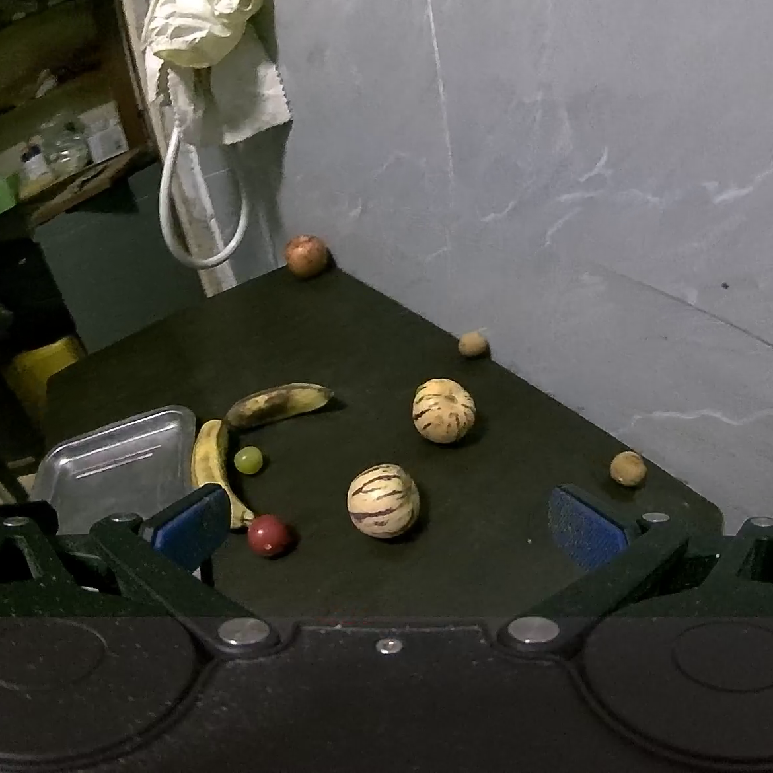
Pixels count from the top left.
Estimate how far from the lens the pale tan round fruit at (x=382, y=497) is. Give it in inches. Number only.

12.8

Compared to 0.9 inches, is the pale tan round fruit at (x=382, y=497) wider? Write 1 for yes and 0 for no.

1

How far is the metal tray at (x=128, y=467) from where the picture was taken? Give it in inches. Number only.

17.5

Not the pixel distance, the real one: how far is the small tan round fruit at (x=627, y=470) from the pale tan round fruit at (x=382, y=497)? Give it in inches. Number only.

7.3

